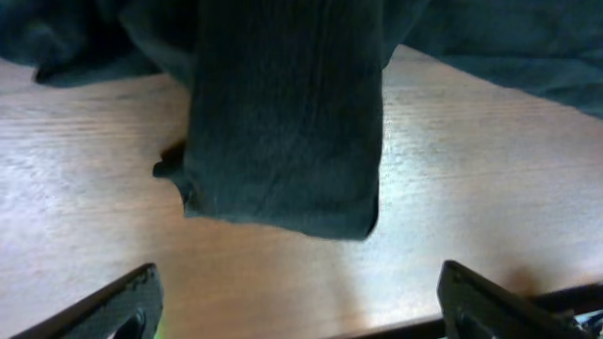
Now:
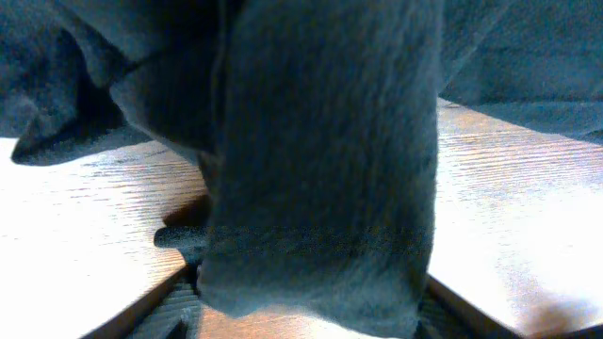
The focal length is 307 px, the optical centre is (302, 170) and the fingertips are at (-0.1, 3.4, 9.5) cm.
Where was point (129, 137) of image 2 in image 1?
[134, 67]
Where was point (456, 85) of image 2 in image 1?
[422, 34]
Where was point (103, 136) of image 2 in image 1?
[111, 63]
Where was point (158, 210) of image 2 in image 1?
[156, 147]
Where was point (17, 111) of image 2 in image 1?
[37, 39]
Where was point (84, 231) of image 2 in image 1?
[90, 163]
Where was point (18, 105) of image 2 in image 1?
[38, 33]
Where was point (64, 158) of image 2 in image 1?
[79, 81]
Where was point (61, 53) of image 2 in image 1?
out of view
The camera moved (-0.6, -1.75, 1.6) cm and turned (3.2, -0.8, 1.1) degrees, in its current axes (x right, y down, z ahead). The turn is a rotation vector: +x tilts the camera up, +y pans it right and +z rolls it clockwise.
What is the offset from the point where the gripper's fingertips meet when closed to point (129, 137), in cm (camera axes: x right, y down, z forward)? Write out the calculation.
In image 1: (134, 67)
Lens distortion: small
Without the rotation = (134, 67) rotated by (-3.2, 0.8, -1.1) degrees = (141, 90)
Shift in y = 90 - 137 = -47 px
Pixels from centre = 90 - 170 = -80 px
Depth = (focal length * move down - pixels from centre * move ahead) / shift = (307 * (-1.75) - (-80) * 1.6) / (-47) = (-537.25 - (-128)) / (-47) = -409.25 / (-47) = 8.7 cm
Right of the camera = (x - centre x) * depth / focal length = (129 - 302) * 8.7 / 307 = -4.9 cm
Down from the camera = (y - centre y) * depth / focal length = (137 - 170) * 8.7 / 307 = -0.9 cm
From the fingertips = (right, down, depth) - fingertips = (-4.9, -0.9, 8.7) - (-0.1, 3.4, 9.5) = (-4.8, -4.3, -0.8) cm
If I closed now, would that point be between the fingertips? no
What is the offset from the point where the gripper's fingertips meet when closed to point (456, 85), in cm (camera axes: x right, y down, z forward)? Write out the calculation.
In image 1: (422, 34)
Lens distortion: small
Without the rotation = (422, 34) rotated by (-3.2, 0.8, -1.1) degrees = (422, 51)
Shift in x = 422 - 456 = -34 px
Pixels from centre = 422 - 302 = 120 px
Depth = (focal length * move right - pixels from centre * move ahead) / shift = (307 * (-0.6) - 120 * 1.6) / (-34) = (-184.2 - 192) / (-34) = -376.2 / (-34) = 11.1 cm
Right of the camera = (x - centre x) * depth / focal length = (456 - 302) * 11.1 / 307 = 5.6 cm
Down from the camera = (y - centre y) * depth / focal length = (85 - 170) * 11.1 / 307 = -3.1 cm
From the fingertips = (right, down, depth) - fingertips = (5.6, -3.1, 11.1) - (-0.1, 3.4, 9.5) = (5.7, -6.5, 1.6) cm
If I closed now, would that point be between the fingertips? no
